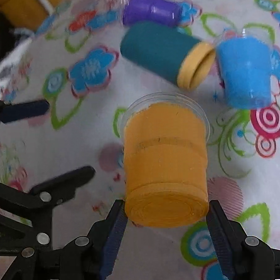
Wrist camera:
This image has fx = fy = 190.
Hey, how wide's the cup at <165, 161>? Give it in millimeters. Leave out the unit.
55
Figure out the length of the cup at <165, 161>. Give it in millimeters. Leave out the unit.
89
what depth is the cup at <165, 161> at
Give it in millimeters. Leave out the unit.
110
